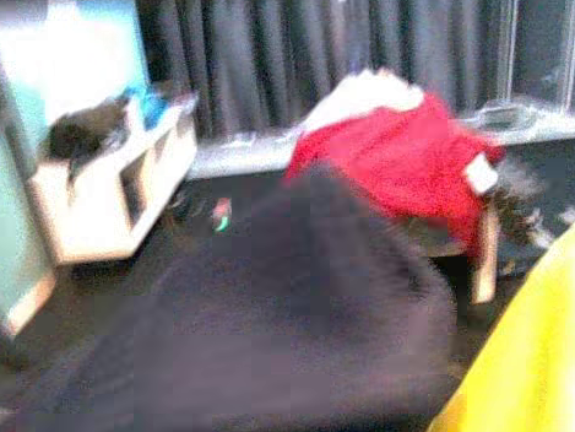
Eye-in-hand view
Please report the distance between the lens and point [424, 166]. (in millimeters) about 1326 millimeters
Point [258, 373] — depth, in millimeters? about 73 millimeters
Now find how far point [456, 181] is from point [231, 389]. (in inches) about 51.7 inches
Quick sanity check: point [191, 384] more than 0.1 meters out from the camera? nope
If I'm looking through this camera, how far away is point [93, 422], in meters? about 0.074 meters
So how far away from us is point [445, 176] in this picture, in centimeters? about 131.0 centimeters
